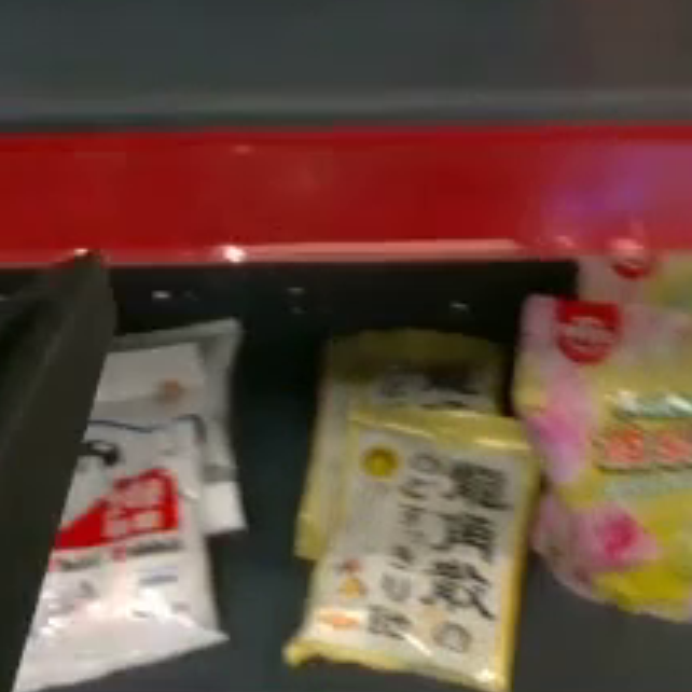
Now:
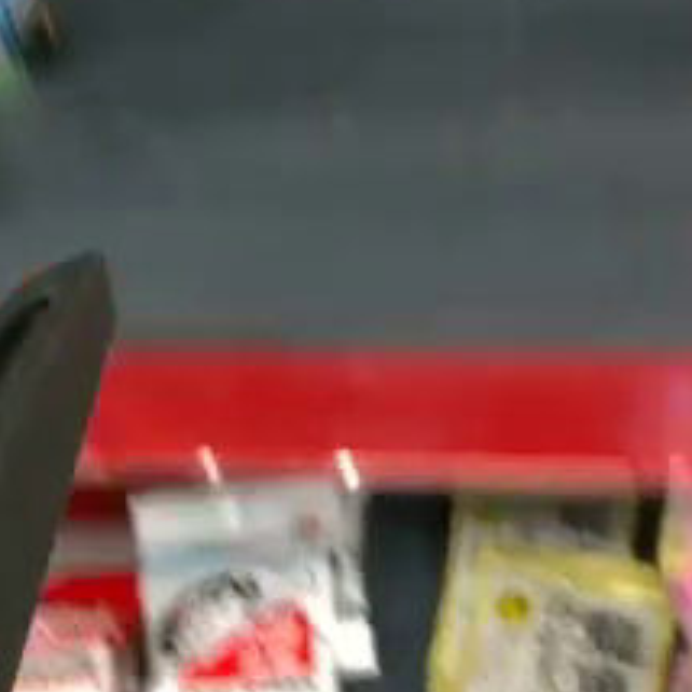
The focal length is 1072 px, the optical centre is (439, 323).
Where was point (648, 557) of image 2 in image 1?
[509, 407]
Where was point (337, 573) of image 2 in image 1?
[202, 438]
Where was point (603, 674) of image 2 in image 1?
[468, 521]
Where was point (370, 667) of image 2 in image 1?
[237, 526]
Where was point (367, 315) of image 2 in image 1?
[186, 94]
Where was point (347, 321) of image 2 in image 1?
[165, 100]
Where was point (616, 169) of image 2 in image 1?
out of view
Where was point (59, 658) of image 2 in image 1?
out of view
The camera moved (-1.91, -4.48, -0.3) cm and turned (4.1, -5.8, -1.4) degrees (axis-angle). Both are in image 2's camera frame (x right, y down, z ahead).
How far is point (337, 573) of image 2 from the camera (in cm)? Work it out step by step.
Same point in image 1: (202, 438)
Lens distortion: small
With the camera's turn undone = (202, 438) rotated by (-4.1, 5.8, 1.4) degrees = (308, 509)
Disparity in y = 509 - 573 = -64 px
Pixels from centre = 509 - 323 = 186 px
Depth = (focal length * move down - pixels from centre * move ahead) / disparity = (1072 * (-4.48) - 186 * (-0.3)) / (-64) = (-4802.56 - (-55.8)) / (-64) = -4746.76 / (-64) = 74.2 cm
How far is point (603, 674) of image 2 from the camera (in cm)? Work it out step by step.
Same point in image 1: (468, 521)
Lens distortion: small
With the camera's turn undone = (468, 521) rotated by (-4.1, 5.8, 1.4) degrees = (573, 605)
Disparity in y = 605 - 674 = -69 px
Pixels from centre = 605 - 323 = 282 px
Depth = (focal length * move down - pixels from centre * move ahead) / disparity = (1072 * (-4.48) - 282 * (-0.3)) / (-69) = (-4802.56 - (-84.6)) / (-69) = -4717.96 / (-69) = 68.4 cm
